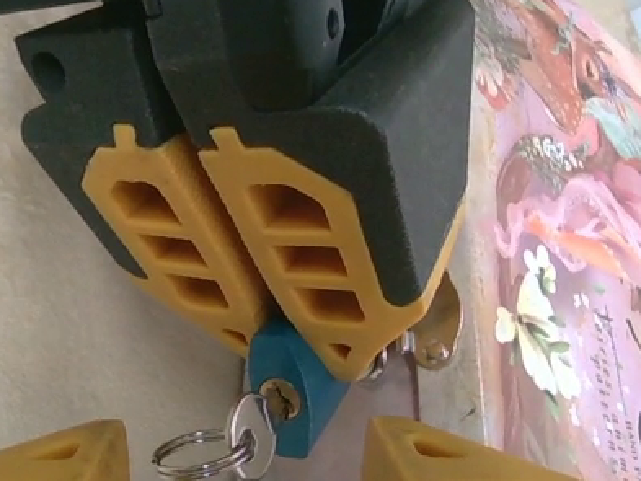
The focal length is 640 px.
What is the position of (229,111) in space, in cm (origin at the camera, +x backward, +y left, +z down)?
(-7.6, 1.1, -1.5)

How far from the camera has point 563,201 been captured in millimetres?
183

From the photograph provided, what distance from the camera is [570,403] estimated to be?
0.157 meters

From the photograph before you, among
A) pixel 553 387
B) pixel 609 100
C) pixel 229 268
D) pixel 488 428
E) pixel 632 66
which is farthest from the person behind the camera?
pixel 632 66

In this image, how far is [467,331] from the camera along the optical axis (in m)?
0.138

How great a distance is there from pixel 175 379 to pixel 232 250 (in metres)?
0.093

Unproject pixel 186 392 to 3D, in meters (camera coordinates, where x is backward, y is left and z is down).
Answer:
(-0.184, 0.039, 0.044)

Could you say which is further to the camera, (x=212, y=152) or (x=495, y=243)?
(x=495, y=243)

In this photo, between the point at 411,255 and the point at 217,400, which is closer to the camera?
the point at 411,255

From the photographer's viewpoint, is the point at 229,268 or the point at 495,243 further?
the point at 495,243

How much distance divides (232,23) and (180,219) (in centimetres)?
3.6

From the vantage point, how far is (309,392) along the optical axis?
0.381 feet

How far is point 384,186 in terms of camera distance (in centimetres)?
7.9

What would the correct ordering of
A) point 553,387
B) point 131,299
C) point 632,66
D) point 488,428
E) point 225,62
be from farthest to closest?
point 632,66 > point 131,299 > point 553,387 > point 488,428 > point 225,62

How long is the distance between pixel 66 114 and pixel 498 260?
103 millimetres

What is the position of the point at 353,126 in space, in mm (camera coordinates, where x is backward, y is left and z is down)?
(-74, -4, -13)

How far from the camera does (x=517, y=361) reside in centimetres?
14.7

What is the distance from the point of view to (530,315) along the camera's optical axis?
15.6 centimetres

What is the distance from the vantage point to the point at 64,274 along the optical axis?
0.168 meters

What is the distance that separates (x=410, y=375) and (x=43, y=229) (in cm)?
10.3

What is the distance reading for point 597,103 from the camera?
0.218 meters

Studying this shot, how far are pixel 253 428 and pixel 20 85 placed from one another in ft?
0.410

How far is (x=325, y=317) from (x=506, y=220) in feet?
0.232
